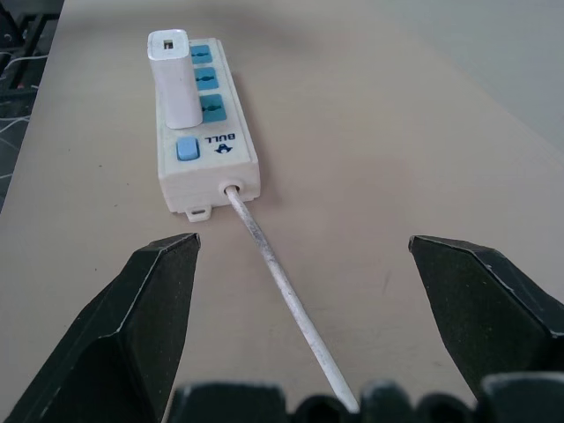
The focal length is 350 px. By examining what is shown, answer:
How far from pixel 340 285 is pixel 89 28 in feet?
1.250

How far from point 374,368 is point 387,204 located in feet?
0.346

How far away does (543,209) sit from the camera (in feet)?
0.745

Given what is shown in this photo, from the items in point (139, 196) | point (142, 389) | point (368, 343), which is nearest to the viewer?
point (142, 389)

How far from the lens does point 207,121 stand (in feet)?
0.680

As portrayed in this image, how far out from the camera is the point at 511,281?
6.6 cm

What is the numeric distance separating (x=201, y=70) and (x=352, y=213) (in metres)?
0.146

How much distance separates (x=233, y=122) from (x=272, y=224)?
0.065 meters

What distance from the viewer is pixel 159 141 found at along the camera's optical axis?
0.195 meters

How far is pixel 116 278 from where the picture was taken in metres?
0.068

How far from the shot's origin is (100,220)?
0.680 feet

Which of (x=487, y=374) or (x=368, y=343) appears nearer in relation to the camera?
(x=487, y=374)

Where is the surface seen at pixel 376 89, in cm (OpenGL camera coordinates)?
(9.1, 11.1, -31.7)

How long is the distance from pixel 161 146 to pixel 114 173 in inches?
2.44

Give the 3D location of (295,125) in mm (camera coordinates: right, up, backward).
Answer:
(14, 68, -276)

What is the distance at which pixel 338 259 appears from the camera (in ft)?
0.644

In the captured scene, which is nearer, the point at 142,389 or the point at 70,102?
the point at 142,389

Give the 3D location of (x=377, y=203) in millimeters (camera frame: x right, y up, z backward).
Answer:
(65, 5, -226)

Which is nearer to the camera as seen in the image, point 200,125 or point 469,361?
point 469,361

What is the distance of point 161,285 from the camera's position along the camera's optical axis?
0.073 metres

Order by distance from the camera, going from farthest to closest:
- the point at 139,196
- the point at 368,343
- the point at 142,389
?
the point at 139,196 → the point at 368,343 → the point at 142,389

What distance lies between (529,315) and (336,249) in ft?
0.462

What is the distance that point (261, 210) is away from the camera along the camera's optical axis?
0.219 meters
